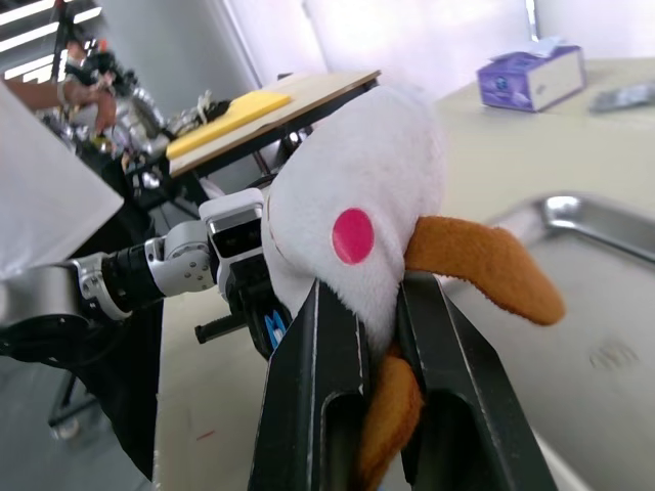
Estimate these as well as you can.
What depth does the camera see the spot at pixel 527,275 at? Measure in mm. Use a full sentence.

The spot at pixel 527,275 is at a depth of 65 mm.

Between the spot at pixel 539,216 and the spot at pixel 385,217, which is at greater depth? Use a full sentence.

Given the spot at pixel 539,216 and the spot at pixel 385,217, the farther one from the lens is the spot at pixel 539,216.

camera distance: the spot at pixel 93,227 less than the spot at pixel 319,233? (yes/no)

no

